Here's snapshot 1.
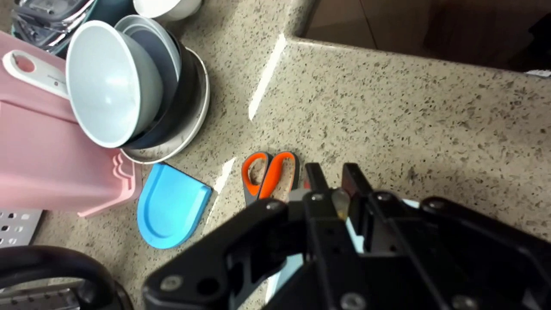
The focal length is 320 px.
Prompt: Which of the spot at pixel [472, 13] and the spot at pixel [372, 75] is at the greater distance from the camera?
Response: The spot at pixel [472, 13] is further.

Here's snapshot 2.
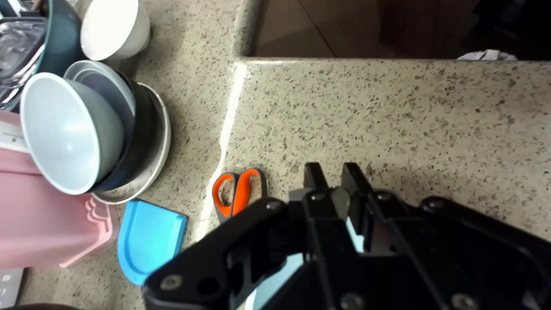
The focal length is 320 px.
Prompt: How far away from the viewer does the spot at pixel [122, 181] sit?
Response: Close to 15.8 inches.

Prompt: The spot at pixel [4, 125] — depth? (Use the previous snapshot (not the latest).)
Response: Estimated at 13.9 inches.

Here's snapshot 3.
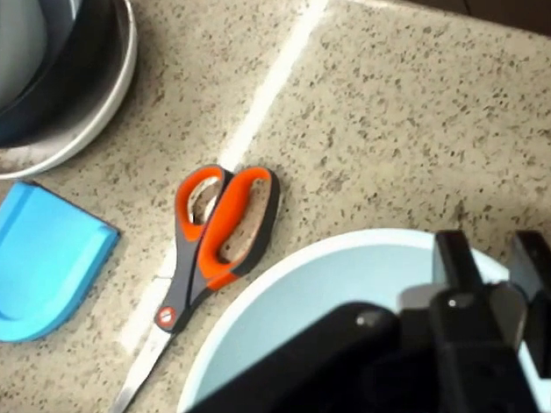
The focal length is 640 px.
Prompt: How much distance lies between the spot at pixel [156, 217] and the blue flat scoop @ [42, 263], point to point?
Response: Just about 3.6 inches.

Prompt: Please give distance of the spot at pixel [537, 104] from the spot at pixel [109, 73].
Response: They're about 11.7 inches apart.

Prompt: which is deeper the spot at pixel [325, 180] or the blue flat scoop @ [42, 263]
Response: I think the blue flat scoop @ [42, 263].

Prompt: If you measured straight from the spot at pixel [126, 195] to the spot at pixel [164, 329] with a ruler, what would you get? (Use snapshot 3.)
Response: They're about 4.4 inches apart.

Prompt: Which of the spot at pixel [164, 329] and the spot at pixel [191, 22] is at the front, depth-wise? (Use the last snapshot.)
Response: The spot at pixel [164, 329], it seems.

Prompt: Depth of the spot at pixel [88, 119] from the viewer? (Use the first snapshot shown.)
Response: Somewhere near 16.1 inches.

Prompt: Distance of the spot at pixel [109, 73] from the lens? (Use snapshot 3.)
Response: Approximately 19.0 inches.

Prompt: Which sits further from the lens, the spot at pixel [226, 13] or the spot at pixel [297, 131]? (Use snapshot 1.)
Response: It's the spot at pixel [226, 13].

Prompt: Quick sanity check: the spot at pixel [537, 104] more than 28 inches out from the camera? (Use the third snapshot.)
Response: No

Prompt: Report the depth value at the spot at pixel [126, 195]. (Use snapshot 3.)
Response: I'd estimate 18.8 inches.

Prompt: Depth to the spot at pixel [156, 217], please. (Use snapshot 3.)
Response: 18.0 inches from the camera.

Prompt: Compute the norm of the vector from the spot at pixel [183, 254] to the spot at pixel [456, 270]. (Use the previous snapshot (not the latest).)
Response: 2.9 inches or so.

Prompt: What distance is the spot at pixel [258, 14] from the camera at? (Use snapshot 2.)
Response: It's roughly 17.8 inches from the lens.

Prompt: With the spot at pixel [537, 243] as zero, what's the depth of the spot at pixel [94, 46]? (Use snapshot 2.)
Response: Looks like 14.8 inches.

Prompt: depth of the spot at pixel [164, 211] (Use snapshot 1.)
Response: 16.8 inches from the camera.

